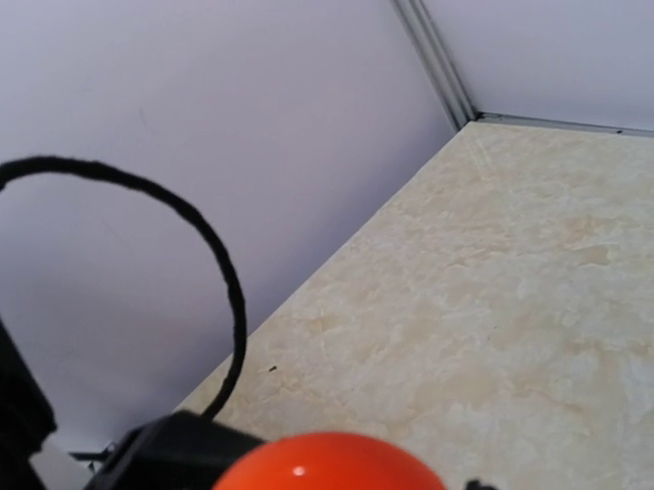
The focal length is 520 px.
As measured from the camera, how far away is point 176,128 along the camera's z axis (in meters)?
0.623

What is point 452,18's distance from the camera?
0.722 meters

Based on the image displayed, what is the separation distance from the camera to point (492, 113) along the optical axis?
81.4cm

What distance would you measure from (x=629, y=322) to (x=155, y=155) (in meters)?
0.542

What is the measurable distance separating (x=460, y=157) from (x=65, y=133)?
0.526 metres

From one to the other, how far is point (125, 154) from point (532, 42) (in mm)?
542

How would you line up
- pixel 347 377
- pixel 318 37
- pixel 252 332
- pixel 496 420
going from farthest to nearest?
pixel 252 332 → pixel 318 37 → pixel 347 377 → pixel 496 420

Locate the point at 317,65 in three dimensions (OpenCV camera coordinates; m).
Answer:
(-0.006, -0.250, 0.704)

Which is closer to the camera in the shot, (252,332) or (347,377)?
(347,377)

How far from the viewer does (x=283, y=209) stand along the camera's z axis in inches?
28.71

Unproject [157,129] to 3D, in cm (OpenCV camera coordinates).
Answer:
(-20.0, -14.2, 61.2)

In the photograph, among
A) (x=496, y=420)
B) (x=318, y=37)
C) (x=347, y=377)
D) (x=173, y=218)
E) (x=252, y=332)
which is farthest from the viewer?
(x=252, y=332)

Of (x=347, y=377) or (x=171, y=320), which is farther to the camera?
(x=171, y=320)

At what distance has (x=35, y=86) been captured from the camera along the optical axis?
20.70 inches

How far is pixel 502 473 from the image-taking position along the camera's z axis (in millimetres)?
370

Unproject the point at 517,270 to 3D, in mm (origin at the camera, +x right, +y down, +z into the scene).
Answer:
(201, 25, 518)

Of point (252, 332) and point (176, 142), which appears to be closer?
point (176, 142)

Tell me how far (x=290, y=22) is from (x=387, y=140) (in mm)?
236

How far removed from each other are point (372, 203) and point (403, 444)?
44.2cm

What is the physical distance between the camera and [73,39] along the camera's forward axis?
1.754 feet

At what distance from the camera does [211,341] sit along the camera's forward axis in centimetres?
71.7

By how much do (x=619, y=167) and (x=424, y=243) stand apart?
0.247m

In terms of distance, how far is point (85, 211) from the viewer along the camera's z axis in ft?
1.932
